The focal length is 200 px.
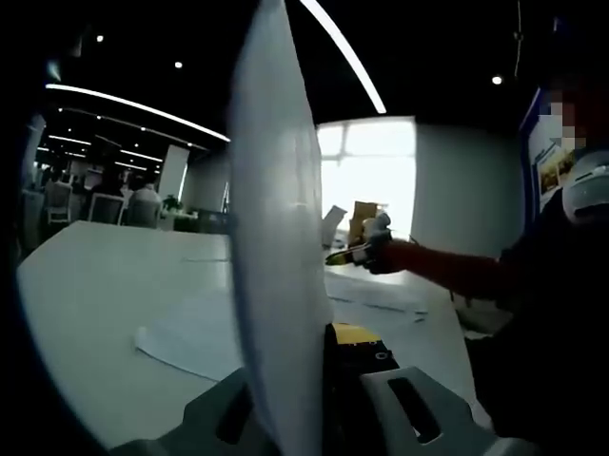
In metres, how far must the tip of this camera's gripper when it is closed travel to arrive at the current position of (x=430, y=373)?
0.15

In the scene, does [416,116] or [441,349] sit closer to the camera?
[441,349]

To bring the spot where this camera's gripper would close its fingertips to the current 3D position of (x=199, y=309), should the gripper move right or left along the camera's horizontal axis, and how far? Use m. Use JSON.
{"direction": "left", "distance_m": 0.160}

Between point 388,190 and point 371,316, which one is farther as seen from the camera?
point 388,190

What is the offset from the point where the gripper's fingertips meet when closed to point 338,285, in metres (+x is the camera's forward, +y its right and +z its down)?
(0.353, 0.045, 0.086)

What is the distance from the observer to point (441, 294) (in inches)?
18.36

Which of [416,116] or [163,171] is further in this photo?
[163,171]

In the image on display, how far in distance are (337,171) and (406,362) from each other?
9.805 feet

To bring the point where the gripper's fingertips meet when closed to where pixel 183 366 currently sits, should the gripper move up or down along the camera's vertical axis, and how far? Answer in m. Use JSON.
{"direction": "down", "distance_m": 0.064}

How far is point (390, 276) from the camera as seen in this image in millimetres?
676

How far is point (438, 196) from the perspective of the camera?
2.12 metres

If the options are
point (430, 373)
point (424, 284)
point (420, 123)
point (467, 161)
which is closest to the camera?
point (430, 373)

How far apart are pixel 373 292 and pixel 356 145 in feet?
9.23

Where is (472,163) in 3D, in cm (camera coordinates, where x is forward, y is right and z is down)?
(188.0, 188.9, -82.2)

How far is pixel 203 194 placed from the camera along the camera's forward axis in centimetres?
521.6

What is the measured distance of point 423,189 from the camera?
2231 mm

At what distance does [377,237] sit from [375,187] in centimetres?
226.1

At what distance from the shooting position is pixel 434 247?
6.863ft

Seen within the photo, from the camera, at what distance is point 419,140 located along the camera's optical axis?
2.31 m

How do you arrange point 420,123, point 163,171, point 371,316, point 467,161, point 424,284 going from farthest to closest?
point 163,171
point 420,123
point 467,161
point 424,284
point 371,316

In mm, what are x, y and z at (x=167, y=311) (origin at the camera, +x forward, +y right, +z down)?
(182, -191, 102)

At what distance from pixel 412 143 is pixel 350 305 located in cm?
268.8

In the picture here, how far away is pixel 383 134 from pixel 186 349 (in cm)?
310.0

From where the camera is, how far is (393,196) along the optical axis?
245.1 centimetres

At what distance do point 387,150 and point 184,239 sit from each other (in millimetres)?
2664

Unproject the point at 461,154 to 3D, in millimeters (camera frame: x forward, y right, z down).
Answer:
(1974, 1788, -962)

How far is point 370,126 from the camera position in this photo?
2.75 m
